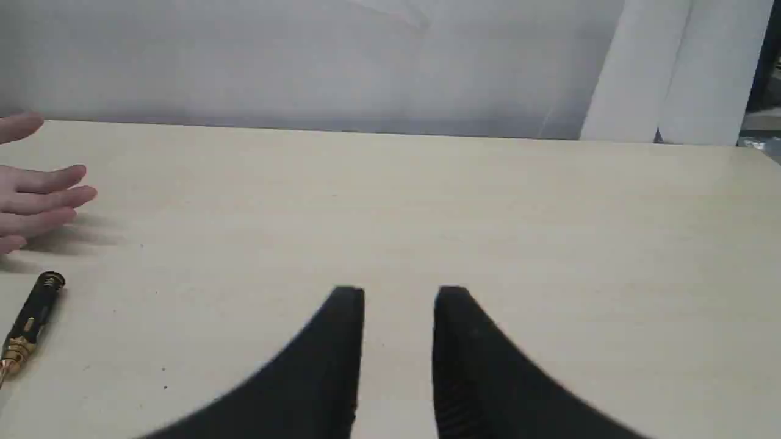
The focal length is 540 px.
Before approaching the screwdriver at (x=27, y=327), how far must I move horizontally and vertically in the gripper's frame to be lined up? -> 232 millimetres to the left / 128 millimetres down.
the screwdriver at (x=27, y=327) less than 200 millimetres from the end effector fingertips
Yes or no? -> No.
